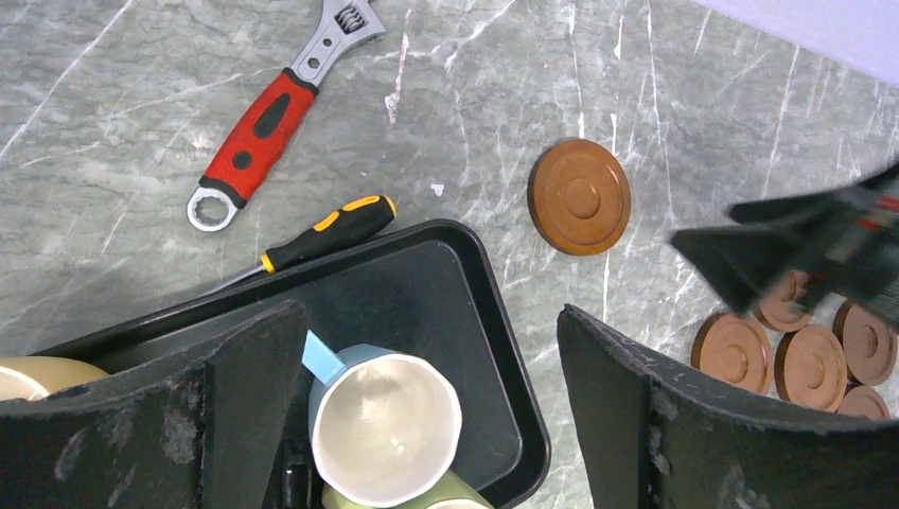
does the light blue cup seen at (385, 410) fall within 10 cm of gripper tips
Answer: nope
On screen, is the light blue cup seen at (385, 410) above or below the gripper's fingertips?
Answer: below
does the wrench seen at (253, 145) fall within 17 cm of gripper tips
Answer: nope
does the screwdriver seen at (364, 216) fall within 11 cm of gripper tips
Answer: nope
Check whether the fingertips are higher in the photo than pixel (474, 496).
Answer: yep
